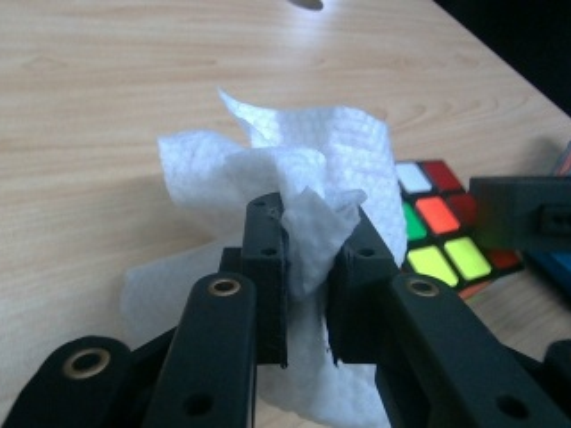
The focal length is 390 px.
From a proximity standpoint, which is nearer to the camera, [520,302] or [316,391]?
[316,391]

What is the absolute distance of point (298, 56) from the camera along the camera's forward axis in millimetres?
303

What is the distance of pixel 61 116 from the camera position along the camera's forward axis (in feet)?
0.594

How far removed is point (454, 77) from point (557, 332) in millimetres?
262

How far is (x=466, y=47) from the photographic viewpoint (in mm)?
459

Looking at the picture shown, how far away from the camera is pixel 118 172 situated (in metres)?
0.174

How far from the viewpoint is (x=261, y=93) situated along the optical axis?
0.253 m

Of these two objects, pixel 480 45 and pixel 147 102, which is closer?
pixel 147 102

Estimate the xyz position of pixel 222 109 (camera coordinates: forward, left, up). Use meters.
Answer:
(0.229, 0.038, 0.062)

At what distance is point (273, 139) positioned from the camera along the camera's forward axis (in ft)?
0.329

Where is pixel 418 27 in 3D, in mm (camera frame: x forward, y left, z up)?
(440, -148, 209)

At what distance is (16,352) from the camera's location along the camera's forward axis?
11.8 cm

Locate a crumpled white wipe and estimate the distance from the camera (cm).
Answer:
[306, 168], 8.4 cm

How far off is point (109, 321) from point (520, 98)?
0.450m

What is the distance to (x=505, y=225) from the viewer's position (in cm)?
13.3

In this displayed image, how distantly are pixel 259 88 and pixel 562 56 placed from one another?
118.8 cm

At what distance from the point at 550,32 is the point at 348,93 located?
3.738ft

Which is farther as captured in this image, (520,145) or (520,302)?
(520,145)
